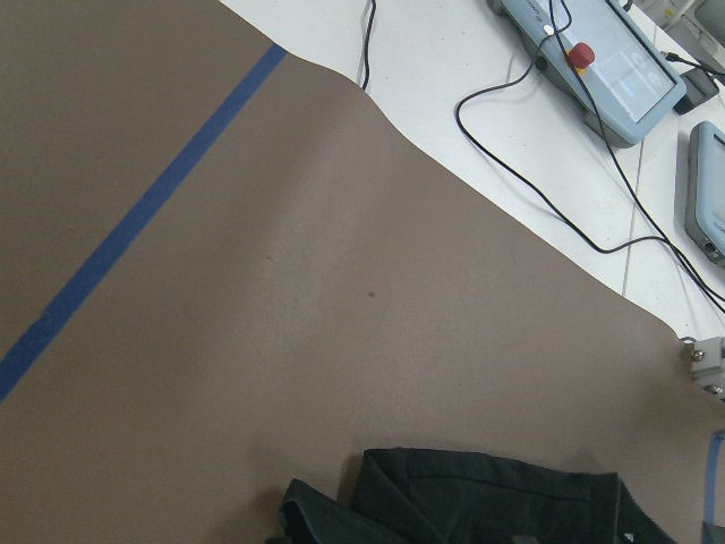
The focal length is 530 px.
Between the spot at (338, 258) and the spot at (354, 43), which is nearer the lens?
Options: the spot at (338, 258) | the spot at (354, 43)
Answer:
the spot at (338, 258)
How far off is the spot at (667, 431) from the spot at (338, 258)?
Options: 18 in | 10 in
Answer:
10 in
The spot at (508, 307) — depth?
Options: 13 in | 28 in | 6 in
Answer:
13 in
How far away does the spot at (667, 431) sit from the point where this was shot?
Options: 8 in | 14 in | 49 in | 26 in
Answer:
14 in
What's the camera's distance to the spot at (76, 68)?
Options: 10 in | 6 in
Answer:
10 in
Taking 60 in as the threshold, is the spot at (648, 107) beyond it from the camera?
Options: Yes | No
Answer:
No
